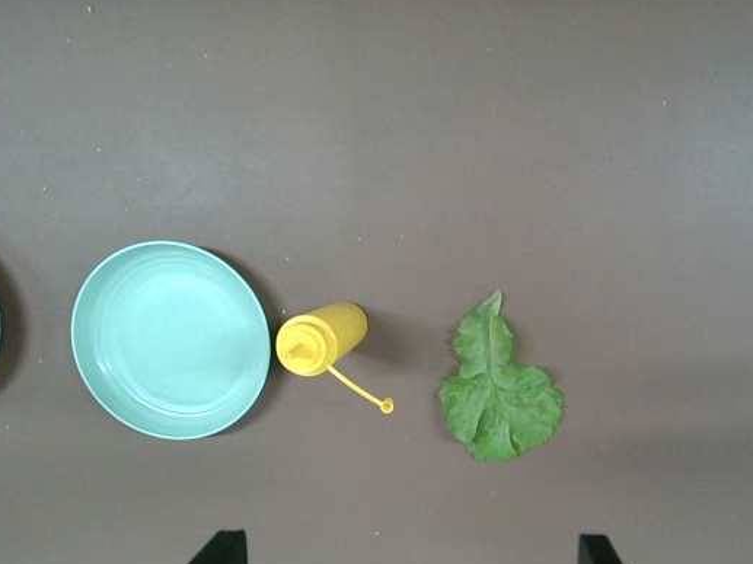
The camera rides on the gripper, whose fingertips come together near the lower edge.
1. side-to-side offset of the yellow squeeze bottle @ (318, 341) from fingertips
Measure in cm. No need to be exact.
Estimate: 9 cm to the left.
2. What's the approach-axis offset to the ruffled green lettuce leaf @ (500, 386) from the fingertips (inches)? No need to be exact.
16 in along the approach axis.
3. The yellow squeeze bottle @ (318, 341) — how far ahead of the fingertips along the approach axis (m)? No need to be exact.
The yellow squeeze bottle @ (318, 341): 0.26 m.
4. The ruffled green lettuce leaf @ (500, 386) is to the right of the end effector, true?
Yes.
